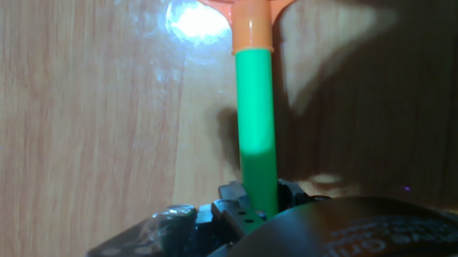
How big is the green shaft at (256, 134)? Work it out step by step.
Actual span ≈ 7.6 cm
Edge pixels: (252, 49), (261, 210)
Apparent span = √((261 - 252)² + (210 - 49)²) = 161 px
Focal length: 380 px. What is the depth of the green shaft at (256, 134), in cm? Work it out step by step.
Depth = focal length · actual span / apparent span = 380 · 7.6 / 161 = 17.9 cm
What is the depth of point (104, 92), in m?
0.274
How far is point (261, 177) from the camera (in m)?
0.176
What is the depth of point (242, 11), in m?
0.191
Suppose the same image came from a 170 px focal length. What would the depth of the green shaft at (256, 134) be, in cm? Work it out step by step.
Depth = focal length · actual span / apparent span = 170 · 7.6 / 161 = 8.0 cm
